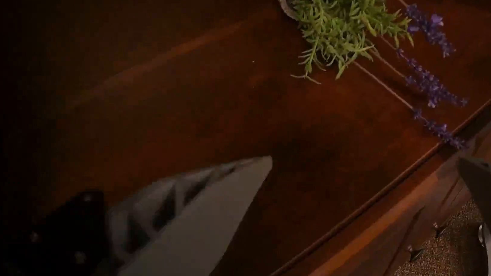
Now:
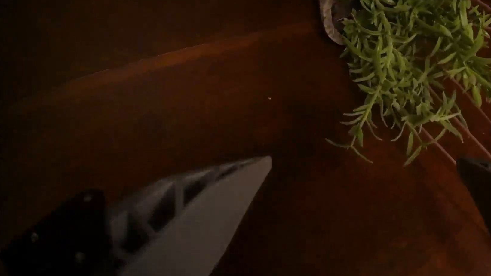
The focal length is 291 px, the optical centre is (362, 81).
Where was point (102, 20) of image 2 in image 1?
[133, 29]
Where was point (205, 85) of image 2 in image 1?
[210, 60]
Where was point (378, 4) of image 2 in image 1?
out of view
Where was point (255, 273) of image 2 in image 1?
[258, 151]
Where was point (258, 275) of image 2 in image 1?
[259, 152]
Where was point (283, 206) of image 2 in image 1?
[270, 116]
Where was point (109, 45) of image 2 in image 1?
[138, 45]
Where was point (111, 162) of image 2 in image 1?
[158, 115]
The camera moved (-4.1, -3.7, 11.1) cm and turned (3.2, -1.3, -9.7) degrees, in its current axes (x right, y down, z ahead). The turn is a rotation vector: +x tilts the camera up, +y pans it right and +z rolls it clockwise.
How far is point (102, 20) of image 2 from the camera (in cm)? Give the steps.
Same point in image 1: (133, 29)
Lens distortion: too large to triangulate
Estimated depth: about 18.4 cm
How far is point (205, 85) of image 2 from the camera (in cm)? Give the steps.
Same point in image 1: (210, 60)
Lens distortion: too large to triangulate
Estimated depth: about 21.6 cm
